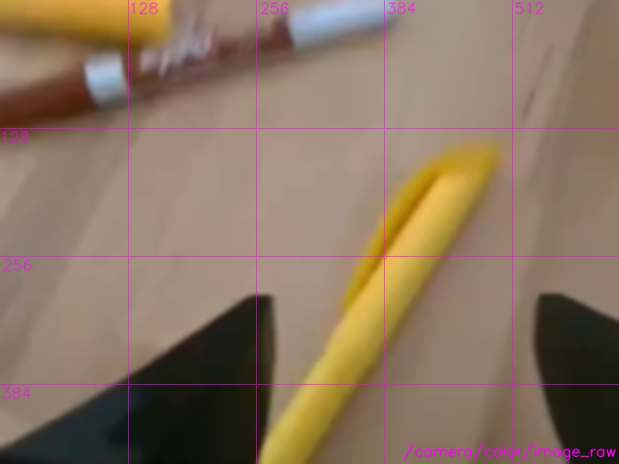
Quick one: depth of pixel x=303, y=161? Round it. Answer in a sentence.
It's roughly 0.18 m from the lens.
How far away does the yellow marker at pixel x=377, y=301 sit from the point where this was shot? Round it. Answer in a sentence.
It's about 0.15 m away.
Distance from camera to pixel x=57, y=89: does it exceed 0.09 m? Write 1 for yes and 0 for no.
1
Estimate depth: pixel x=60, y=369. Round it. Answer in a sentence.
Pixel x=60, y=369 sits about 0.17 m away.
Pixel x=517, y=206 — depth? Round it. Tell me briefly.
0.16 m or so.
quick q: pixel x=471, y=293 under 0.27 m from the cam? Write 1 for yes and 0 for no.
1
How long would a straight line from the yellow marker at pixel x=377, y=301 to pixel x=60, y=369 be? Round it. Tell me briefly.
Just about 0.08 m.
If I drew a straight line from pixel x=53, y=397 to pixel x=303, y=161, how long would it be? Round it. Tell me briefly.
roughly 0.09 m
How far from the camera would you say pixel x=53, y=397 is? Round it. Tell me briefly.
Maybe 0.16 m.
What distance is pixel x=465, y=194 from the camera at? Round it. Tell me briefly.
Around 0.16 m.
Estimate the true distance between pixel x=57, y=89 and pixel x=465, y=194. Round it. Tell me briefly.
0.12 m or so.
